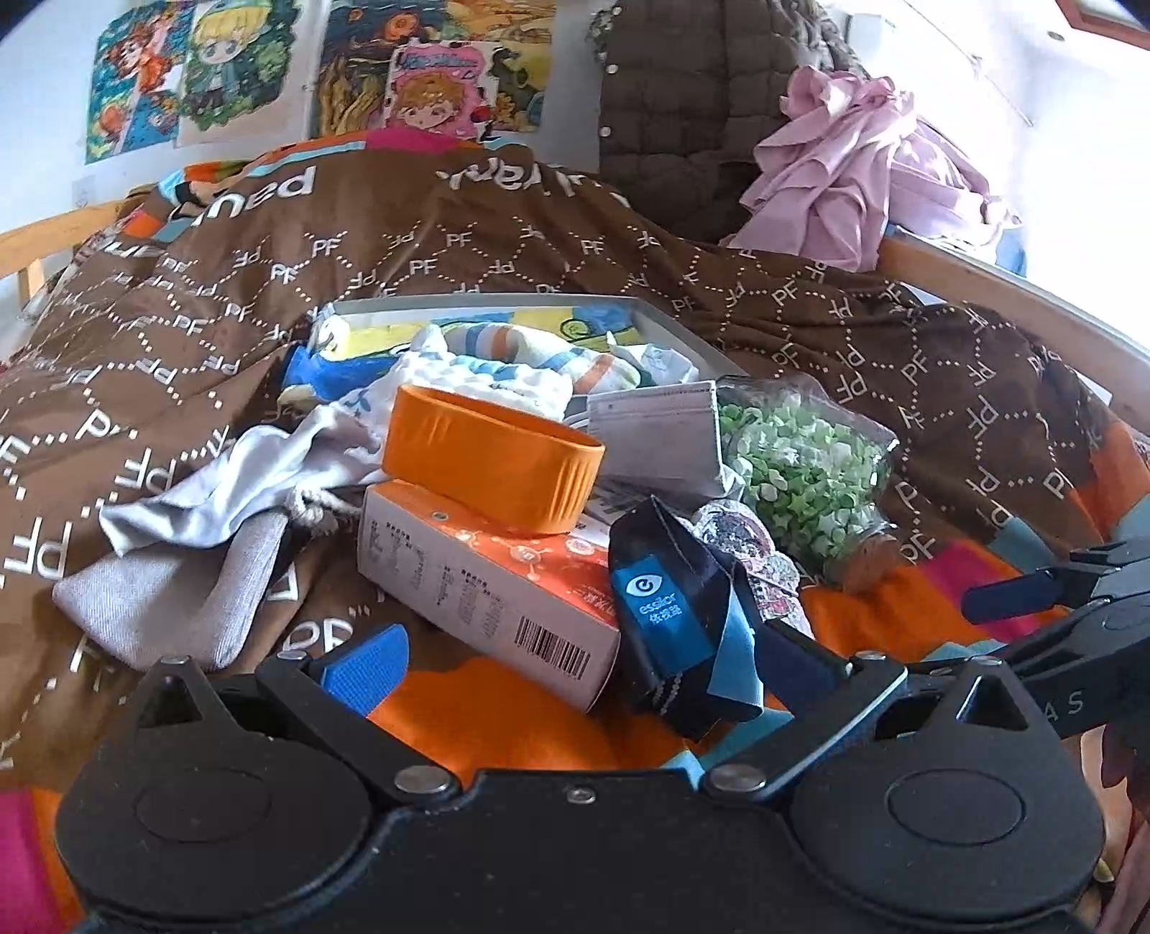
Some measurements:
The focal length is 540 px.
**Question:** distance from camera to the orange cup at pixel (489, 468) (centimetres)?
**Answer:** 22.1 centimetres

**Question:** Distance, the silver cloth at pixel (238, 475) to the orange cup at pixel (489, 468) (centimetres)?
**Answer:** 11.0 centimetres

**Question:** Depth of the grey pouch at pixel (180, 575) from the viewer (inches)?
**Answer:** 6.6 inches

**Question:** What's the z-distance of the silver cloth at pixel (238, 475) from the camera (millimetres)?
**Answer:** 194 millimetres

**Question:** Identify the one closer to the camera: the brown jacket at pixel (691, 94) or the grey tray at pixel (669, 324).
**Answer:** the grey tray

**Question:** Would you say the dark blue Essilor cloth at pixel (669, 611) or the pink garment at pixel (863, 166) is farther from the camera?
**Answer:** the pink garment

